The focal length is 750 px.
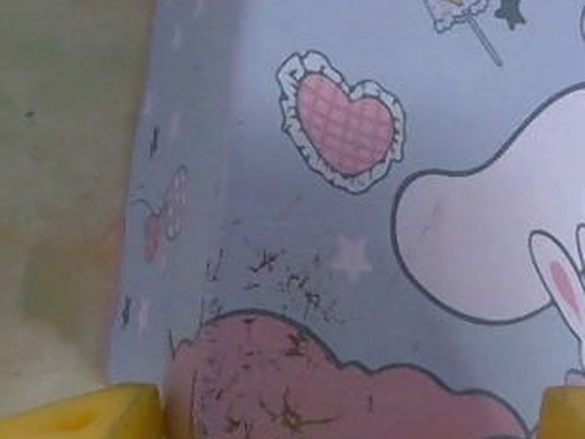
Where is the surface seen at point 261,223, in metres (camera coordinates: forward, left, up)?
(0.090, 0.004, 0.000)

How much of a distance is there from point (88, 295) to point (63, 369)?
15 mm

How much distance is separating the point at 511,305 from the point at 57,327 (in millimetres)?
91

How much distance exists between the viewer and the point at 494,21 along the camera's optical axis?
0.346ft

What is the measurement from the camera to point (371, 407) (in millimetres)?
94

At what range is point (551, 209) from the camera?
0.11 meters

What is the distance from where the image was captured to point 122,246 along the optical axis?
0.16 m

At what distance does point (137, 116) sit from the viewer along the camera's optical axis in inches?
6.32

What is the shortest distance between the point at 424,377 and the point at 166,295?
37 millimetres

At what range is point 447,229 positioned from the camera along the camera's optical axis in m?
0.10

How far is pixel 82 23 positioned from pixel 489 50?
0.09m

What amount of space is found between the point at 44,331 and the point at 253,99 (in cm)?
8.2

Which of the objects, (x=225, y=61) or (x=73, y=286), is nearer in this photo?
(x=225, y=61)

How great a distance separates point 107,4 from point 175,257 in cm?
8.0

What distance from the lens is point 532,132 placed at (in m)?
0.11

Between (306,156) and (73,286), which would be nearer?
(306,156)

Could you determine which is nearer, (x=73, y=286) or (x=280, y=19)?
(x=280, y=19)

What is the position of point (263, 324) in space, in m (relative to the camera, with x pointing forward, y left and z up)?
(0.089, 0.003, -0.012)

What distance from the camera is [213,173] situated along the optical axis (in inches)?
3.57

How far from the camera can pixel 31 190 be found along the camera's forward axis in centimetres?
15.1

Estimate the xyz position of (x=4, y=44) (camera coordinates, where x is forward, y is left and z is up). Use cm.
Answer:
(15.1, 5.8, 3.5)
